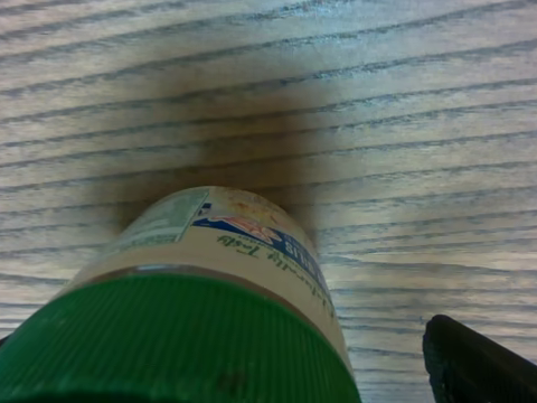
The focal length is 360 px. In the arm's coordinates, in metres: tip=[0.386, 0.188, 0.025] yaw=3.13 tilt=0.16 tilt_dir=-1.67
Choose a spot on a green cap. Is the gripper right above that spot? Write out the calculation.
Green cap: at (149, 337)
Spot straight below the gripper: (258, 277)
Gap right in the picture ~ -0.016 m
Gap up in the picture ~ 0.027 m, after correcting for the viewing angle (in raw pixels, the point is below the landing spot)
Picture right, in the arm's axes = (cos(yaw), sin(yaw)) = (cos(3.13), sin(3.13)) = (-1.000, 0.012)
Picture up, in the arm's axes = (-sin(yaw), cos(yaw)) = (-0.012, -1.000)
Move = gap right * picture right + gap up * picture up = -0.016 * (-1.000, 0.012) + 0.027 * (-0.012, -1.000) = (0.016, -0.027) m
Goal = tip + move = (0.386, 0.188) + (0.016, -0.027) = (0.402, 0.161) m
Length of the move = sqrt(0.016**2 + (-0.027)**2) = 0.031 m
Lined up (within 0.02 m)? 0.031 >= 0.02, so no
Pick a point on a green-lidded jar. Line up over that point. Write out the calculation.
Green-lidded jar: at (191, 320)
Spot straight below the gripper: (258, 277)
Gap right in the picture ~ -0.010 m
Gap up in the picture ~ 0.027 m, after correcting for the viewing angle (in raw pixels, the point is below the landing spot)
Picture right, in the arm's axes = (cos(yaw), sin(yaw)) = (cos(3.13), sin(3.13)) = (-1.000, 0.012)
Picture up, in the arm's axes = (-sin(yaw), cos(yaw)) = (-0.012, -1.000)
Move = gap right * picture right + gap up * picture up = -0.010 * (-1.000, 0.012) + 0.027 * (-0.012, -1.000) = (0.010, -0.027) m
Goal = tip + move = (0.386, 0.188) + (0.010, -0.027) = (0.396, 0.161) m
Length of the move = sqrt(0.010**2 + (-0.027)**2) = 0.029 m
Lined up before the move (within 0.02 m)? 0.029 >= 0.02, so no
